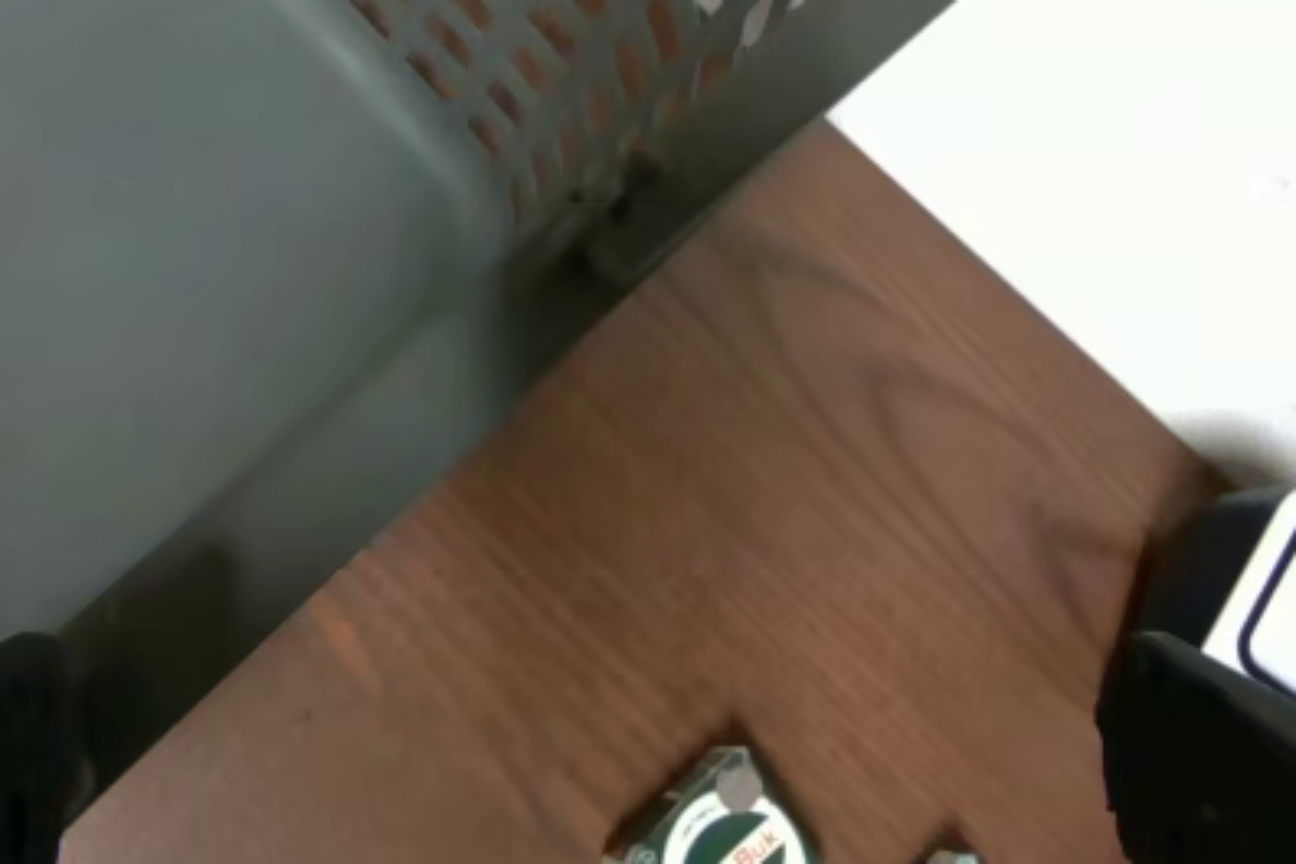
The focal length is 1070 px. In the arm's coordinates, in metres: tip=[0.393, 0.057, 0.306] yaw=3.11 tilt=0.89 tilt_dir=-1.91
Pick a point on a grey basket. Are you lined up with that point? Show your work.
Grey basket: at (60, 217)
Spot straight below the gripper: (254, 731)
Gap right in the picture ≈ -0.087 m
Gap up in the picture ≈ 0.164 m
Picture right, in the arm's axes = (cos(yaw), sin(yaw)) = (cos(3.11), sin(3.11)) = (-1.000, 0.032)
Picture up, in the arm's axes = (-sin(yaw), cos(yaw)) = (-0.032, -1.000)
Move = gap right · picture right + gap up · picture up = -0.087 · (-1.000, 0.032) + 0.164 · (-0.032, -1.000) = (0.082, -0.167) m
Goal = tip + move = (0.393, 0.057) + (0.082, -0.167) = (0.475, -0.110) m
Length of the move = √(0.082² + (-0.167)²) = 0.186 m
Lined up (within 0.02 m)? 0.186 ≥ 0.02, so no
